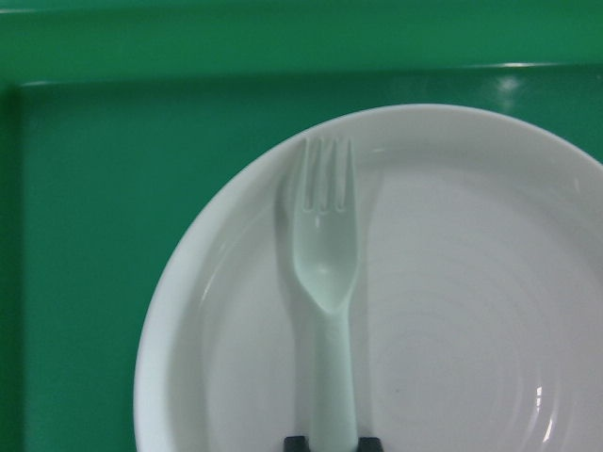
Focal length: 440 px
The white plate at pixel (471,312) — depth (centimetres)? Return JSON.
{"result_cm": 15.6}

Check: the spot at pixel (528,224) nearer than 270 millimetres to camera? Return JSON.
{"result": true}

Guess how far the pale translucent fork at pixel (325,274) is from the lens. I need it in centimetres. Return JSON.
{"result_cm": 15.1}

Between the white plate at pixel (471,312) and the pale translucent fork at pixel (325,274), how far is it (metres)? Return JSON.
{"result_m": 0.054}

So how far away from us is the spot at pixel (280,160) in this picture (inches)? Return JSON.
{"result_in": 5.8}

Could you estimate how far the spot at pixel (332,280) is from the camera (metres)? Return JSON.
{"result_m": 0.151}

